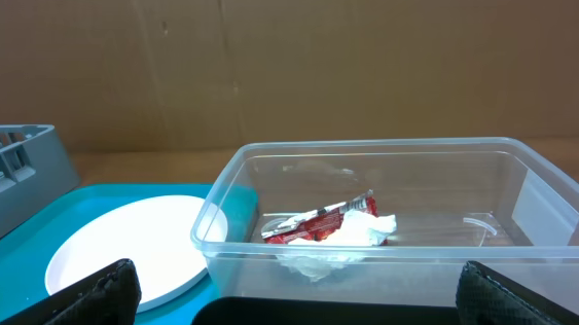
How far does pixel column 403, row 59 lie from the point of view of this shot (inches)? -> 21.5 in
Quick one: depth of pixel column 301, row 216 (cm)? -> 36.7 cm
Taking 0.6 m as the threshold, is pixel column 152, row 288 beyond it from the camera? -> No
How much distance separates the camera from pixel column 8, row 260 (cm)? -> 40.2 cm
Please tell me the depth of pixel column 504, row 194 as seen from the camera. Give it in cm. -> 37.3 cm
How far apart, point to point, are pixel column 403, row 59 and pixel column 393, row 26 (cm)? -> 5.7 cm
